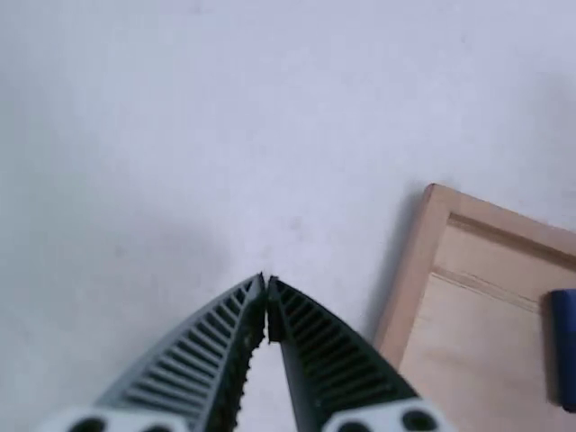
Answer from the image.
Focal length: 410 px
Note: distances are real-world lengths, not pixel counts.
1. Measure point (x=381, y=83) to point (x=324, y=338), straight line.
11.9 cm
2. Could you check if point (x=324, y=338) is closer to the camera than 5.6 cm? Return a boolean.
false
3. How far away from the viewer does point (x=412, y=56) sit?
17.7 cm
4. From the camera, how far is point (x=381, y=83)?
17.5 cm
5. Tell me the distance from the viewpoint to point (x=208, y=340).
9.5 cm
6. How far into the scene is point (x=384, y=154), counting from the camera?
17.3 cm
